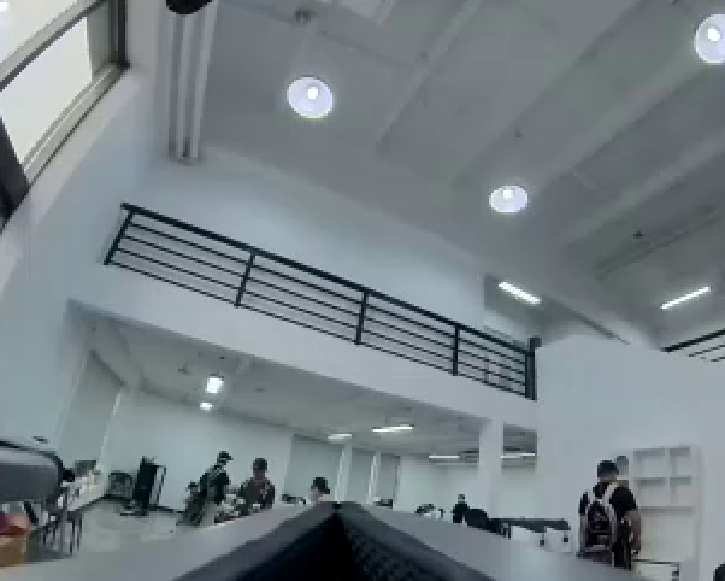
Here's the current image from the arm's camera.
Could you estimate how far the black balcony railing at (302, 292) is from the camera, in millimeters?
Somewhere near 4510 mm.

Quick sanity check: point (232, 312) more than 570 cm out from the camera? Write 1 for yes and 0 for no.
0

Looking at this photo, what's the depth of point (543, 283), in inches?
Estimated at 261.0 in.

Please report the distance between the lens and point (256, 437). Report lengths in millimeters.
Looks like 7589 mm.

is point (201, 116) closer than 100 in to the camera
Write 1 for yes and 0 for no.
0

